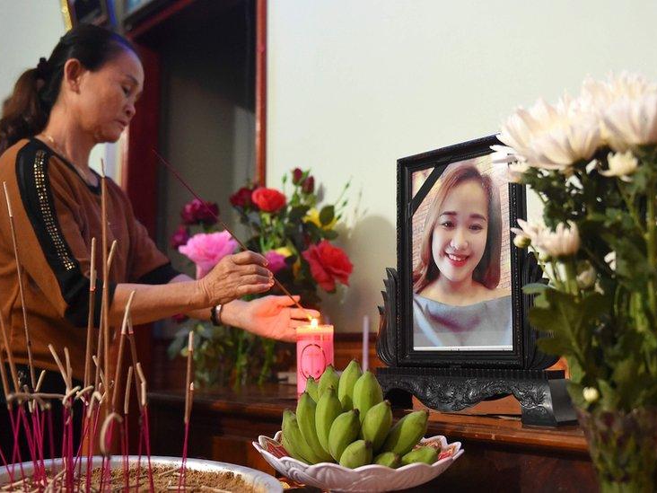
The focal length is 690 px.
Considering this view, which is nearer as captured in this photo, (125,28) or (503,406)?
(503,406)

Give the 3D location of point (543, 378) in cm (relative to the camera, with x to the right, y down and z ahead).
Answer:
(26, 16, 83)

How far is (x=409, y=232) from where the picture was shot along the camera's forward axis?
1.05m

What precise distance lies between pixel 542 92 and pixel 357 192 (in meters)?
0.48

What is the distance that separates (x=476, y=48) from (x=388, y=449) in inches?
35.4

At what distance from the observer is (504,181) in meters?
0.93

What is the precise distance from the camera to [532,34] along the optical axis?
125cm

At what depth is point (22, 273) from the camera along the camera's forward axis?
111cm

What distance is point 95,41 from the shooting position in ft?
4.42

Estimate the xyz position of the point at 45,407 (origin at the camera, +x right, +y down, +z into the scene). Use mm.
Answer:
(-238, 135, 579)

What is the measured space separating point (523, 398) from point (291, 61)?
1.19 meters

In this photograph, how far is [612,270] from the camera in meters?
0.58

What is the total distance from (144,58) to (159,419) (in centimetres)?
158

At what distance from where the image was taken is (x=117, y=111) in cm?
136

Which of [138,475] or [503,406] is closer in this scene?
[138,475]

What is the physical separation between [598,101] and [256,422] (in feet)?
2.50

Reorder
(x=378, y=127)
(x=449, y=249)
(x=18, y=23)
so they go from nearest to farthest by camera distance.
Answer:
(x=449, y=249)
(x=378, y=127)
(x=18, y=23)

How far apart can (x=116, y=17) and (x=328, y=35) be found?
120 centimetres

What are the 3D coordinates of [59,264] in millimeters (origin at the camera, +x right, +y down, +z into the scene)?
(-425, 28, 1087)

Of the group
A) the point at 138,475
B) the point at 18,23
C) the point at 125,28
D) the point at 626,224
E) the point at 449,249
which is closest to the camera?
the point at 626,224

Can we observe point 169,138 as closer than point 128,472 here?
No

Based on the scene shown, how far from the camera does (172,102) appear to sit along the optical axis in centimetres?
265

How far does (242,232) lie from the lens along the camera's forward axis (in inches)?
79.9
